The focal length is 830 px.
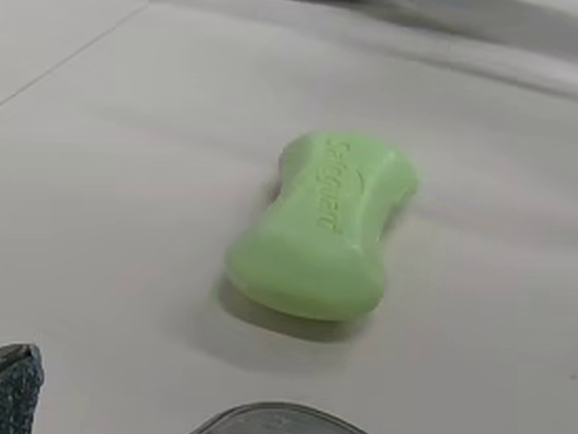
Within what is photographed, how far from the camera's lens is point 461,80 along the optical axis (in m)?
0.388

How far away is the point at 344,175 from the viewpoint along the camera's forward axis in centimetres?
28.2

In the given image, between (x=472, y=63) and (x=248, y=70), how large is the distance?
105mm

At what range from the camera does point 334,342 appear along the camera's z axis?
24.6cm

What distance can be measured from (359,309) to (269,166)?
97 millimetres

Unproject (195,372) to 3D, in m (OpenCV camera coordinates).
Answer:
(-0.026, 0.044, 0.230)

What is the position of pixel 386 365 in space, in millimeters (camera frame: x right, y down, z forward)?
(28, 44, 240)

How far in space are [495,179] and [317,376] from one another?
129 millimetres

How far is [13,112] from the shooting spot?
0.339 m

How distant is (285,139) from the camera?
1.101 feet

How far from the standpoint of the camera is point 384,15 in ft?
1.450

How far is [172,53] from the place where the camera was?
0.394 meters

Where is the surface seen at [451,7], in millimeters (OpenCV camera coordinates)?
(85, -109, 457)

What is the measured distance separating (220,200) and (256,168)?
0.082 feet

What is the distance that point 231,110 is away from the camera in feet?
1.154

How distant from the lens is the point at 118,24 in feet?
1.361
